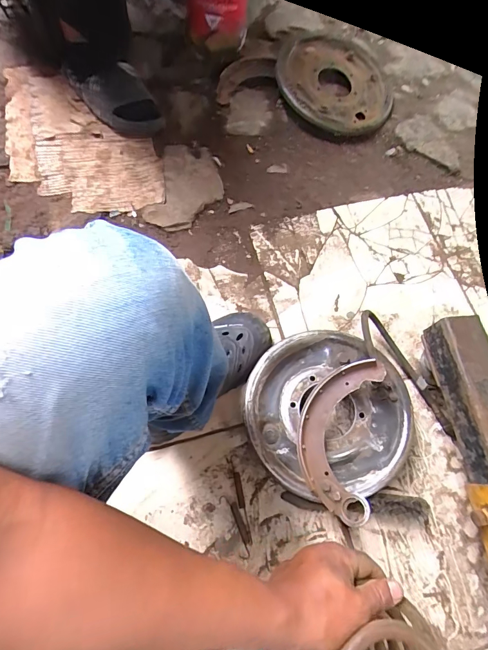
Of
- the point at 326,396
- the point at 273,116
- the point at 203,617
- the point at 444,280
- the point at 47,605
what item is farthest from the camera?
the point at 273,116

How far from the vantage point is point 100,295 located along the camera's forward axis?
0.604 feet

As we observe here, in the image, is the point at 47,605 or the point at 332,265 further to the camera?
the point at 332,265

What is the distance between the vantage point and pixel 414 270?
760mm

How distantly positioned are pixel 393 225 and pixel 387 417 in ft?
1.377

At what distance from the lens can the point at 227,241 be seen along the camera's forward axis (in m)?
0.766

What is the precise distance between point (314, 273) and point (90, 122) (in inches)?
21.74

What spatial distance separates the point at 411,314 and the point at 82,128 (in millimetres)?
760

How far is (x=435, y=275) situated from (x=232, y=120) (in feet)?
1.833

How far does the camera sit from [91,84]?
2.357 feet

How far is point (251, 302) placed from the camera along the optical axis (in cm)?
71.7

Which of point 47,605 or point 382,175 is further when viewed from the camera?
point 382,175

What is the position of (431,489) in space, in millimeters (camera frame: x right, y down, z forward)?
(311, 273, 613)

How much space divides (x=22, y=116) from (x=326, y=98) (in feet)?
2.143

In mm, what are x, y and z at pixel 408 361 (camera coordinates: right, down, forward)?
(310, 69, 696)

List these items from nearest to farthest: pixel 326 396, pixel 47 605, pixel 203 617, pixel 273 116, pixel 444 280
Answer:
pixel 47 605 → pixel 203 617 → pixel 326 396 → pixel 444 280 → pixel 273 116

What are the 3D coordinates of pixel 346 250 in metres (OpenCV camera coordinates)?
(0.212, -0.154, 0.763)

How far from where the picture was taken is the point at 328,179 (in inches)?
32.15

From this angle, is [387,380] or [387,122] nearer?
[387,380]

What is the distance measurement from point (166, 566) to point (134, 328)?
0.159m

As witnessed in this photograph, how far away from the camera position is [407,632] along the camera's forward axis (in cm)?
28.8

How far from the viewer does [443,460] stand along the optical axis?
0.632 metres

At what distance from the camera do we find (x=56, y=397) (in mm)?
187
